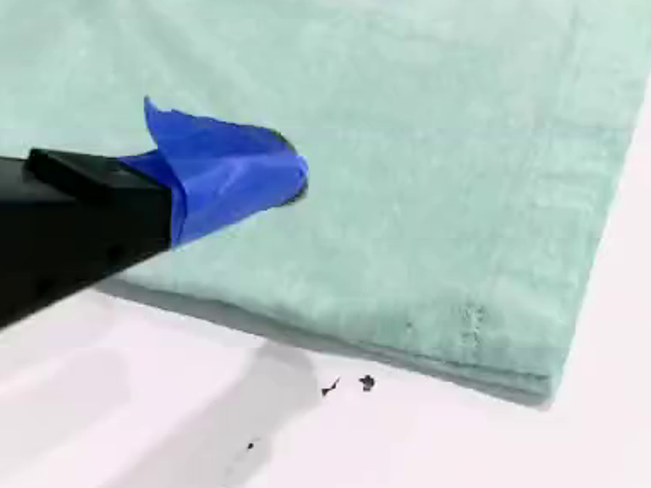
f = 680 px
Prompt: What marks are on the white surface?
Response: Small dark specks.

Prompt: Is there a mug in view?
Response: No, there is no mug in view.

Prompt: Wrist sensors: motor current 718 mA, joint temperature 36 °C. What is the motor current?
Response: 718 mA

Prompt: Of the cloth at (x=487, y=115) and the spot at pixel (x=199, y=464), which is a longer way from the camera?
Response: The cloth at (x=487, y=115).

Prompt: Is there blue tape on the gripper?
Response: Yes, on its tip.

